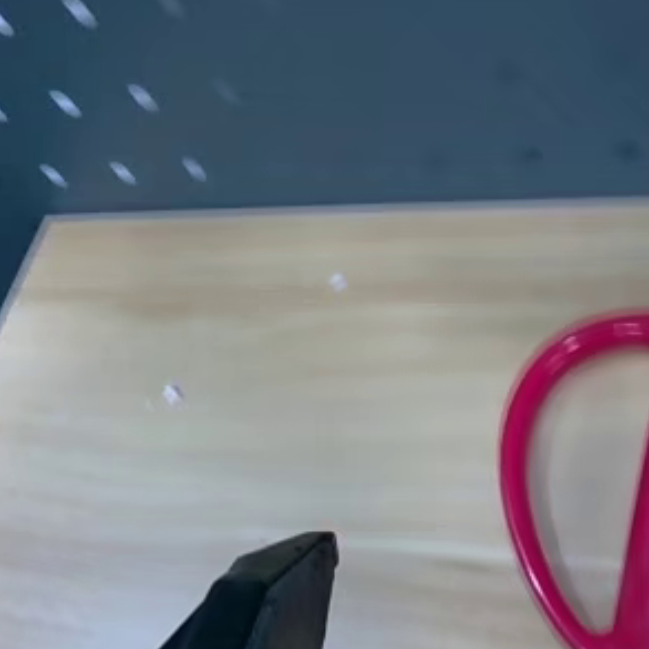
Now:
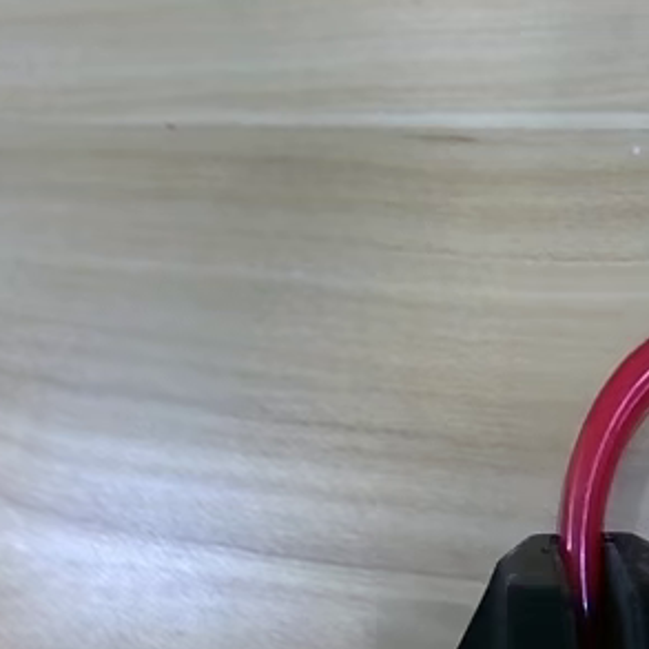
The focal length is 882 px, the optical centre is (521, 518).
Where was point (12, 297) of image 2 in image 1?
out of view
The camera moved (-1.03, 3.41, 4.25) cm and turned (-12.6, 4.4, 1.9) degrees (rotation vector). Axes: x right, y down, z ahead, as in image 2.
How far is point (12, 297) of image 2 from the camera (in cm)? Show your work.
Same point in image 1: out of view, so can't triangulate
Depth by eye: about 14.9 cm
